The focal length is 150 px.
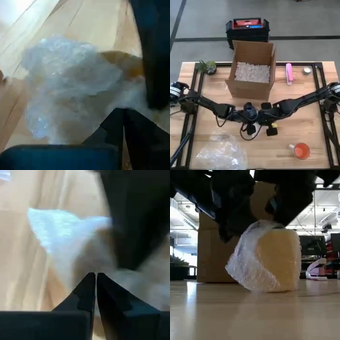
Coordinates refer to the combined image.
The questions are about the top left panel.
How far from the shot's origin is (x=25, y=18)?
0.30 metres

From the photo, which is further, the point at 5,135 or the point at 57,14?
the point at 57,14

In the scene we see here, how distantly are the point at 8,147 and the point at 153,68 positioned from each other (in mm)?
176

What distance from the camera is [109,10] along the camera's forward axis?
0.34 m

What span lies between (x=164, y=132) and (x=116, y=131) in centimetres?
2.1

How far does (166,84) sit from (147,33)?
40 mm

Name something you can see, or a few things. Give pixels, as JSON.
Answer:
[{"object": "bubble wrap", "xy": [114, 102]}]

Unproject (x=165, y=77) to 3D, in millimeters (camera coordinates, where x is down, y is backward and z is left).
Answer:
(-5, -93, -52)

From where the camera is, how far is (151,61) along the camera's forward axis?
0.09m

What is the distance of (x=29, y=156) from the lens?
37mm

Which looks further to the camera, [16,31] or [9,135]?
[16,31]

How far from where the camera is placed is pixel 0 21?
29.6 cm

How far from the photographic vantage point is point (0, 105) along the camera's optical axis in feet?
0.69

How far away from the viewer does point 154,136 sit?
60mm

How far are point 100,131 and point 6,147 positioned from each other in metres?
0.15

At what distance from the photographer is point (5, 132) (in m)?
0.19

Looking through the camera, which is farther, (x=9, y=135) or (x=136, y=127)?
(x=9, y=135)

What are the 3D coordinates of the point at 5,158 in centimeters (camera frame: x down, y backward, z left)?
(1.7, -3.8, 1.8)
